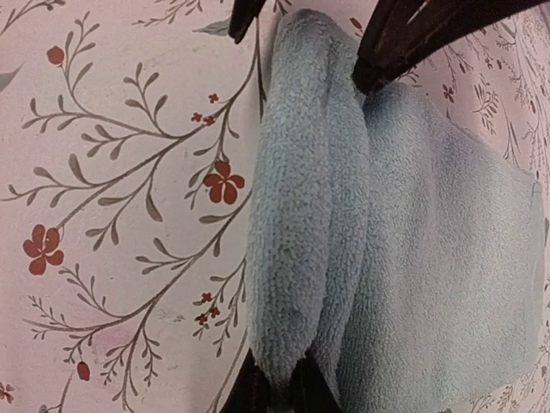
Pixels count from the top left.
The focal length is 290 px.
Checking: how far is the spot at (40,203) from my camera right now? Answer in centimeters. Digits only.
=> 8.3
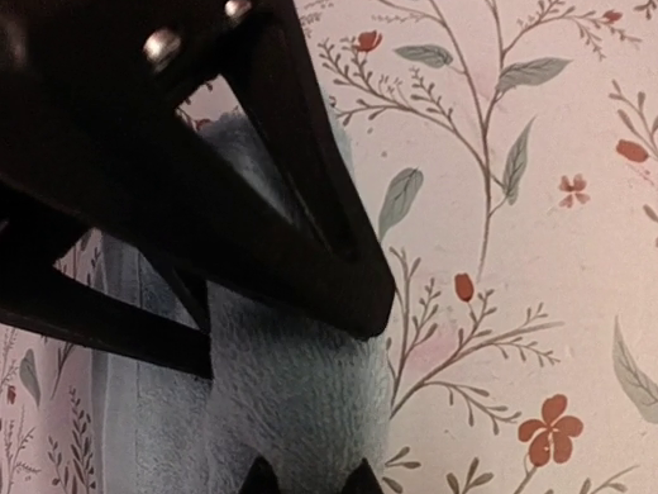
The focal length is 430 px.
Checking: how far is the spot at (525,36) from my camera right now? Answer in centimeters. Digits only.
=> 13.6
